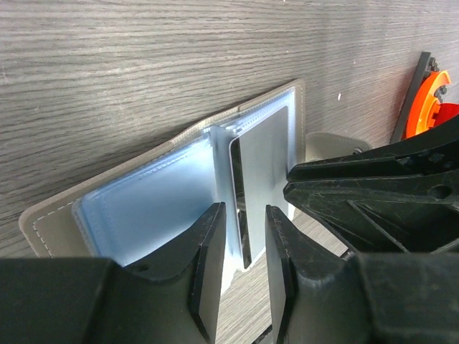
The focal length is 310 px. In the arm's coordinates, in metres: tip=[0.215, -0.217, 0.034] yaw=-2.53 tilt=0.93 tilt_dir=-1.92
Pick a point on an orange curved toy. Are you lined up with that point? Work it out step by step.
Orange curved toy: pixel (425, 105)
Going straight down, the gripper lands at: (221, 200)
Gap right in the image ≈ 0.275 m
Gap up in the image ≈ 0.015 m
Image right, in the arm's axes = (cos(yaw), sin(yaw)) = (cos(-2.53), sin(-2.53)) = (-0.819, -0.574)
Image up, in the arm's axes = (-sin(yaw), cos(yaw)) = (0.574, -0.819)
Move = gap right × image right + gap up × image up = 0.275 × (-0.819, -0.574) + 0.015 × (0.574, -0.819) = (-0.217, -0.170) m
New position = tip + move = (0.215, -0.217) + (-0.217, -0.170) = (-0.002, -0.387) m
Distance to move = √((-0.217)² + (-0.170)²) = 0.276 m
Lined up (within 0.02 m)? 0.276 ≥ 0.02, so no
